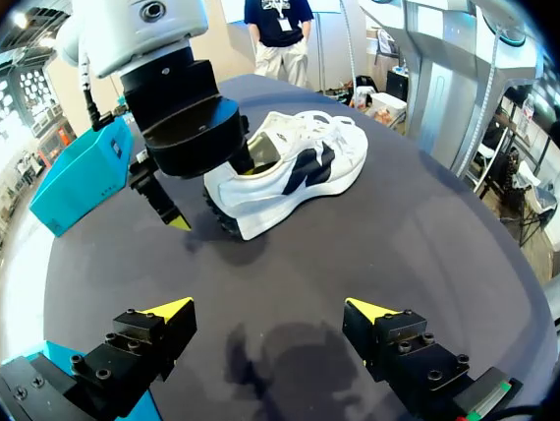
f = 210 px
[request] Which is closest to the camera between the spot at pixel (321, 160) and the spot at pixel (398, 79)?
[reply] The spot at pixel (321, 160).
[request] Which one is closer to the lens, the spot at pixel (362, 181) or the spot at pixel (316, 47), in this image?
[reply] The spot at pixel (362, 181).
[request] Of the two, the spot at pixel (203, 347) and the spot at pixel (382, 76), which one is farther back?
[reply] The spot at pixel (382, 76).
[request] Could you estimate how far the spot at pixel (334, 371) is from the camera? A rough figure will do.
[reply] Roughly 6 inches.
